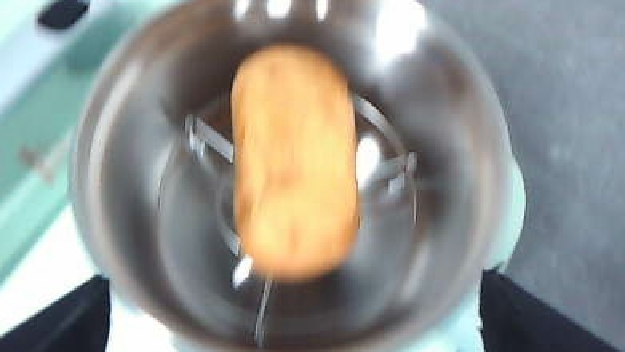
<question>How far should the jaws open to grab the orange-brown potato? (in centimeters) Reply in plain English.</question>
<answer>The span of the orange-brown potato from edge to edge is 4.4 cm.</answer>
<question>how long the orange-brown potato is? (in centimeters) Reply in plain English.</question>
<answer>The object referred to as the orange-brown potato is roughly 9.2 cm long.</answer>
